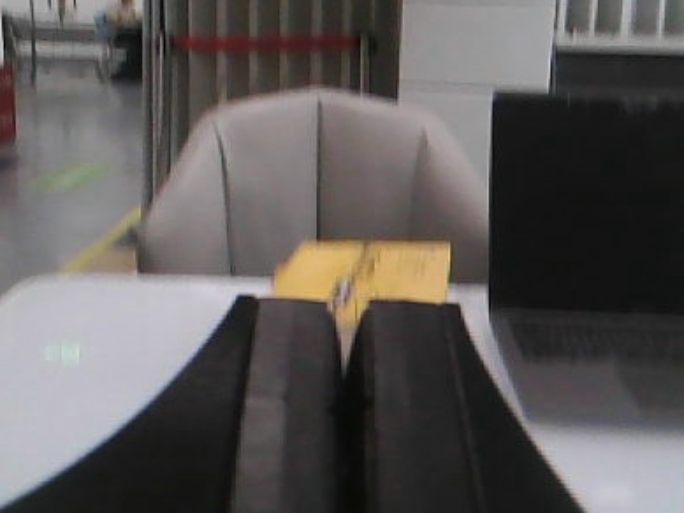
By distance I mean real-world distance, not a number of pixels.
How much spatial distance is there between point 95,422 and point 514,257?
1.364 feet

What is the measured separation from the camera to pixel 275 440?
0.089 metres

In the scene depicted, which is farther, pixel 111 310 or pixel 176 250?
pixel 176 250

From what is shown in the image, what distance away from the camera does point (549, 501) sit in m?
0.082

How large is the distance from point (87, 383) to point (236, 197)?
0.527 metres

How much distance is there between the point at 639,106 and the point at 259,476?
0.809 m

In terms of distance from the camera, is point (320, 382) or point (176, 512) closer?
point (176, 512)

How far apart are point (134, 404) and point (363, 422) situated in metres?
0.589

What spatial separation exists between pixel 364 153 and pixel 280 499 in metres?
1.131

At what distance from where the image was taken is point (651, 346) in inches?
29.94

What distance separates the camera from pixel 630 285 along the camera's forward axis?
32.98 inches

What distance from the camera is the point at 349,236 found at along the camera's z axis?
3.970 feet

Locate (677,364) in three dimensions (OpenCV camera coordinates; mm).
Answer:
(277, 88, 727)

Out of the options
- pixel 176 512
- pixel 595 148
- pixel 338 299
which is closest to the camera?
pixel 176 512

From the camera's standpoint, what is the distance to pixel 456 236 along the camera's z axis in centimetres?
114.5

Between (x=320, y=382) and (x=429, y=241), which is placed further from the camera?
(x=429, y=241)

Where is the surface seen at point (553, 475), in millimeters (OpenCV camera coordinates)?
(20, 21, 86)

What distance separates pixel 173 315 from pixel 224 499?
2.516ft

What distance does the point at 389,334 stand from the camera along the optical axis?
106 mm

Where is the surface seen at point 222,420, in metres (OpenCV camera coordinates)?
(-0.012, 0.017, 0.090)

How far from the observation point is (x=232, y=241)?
117.9cm

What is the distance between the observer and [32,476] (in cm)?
55.7

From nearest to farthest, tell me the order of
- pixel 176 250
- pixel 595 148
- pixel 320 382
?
pixel 320 382
pixel 595 148
pixel 176 250
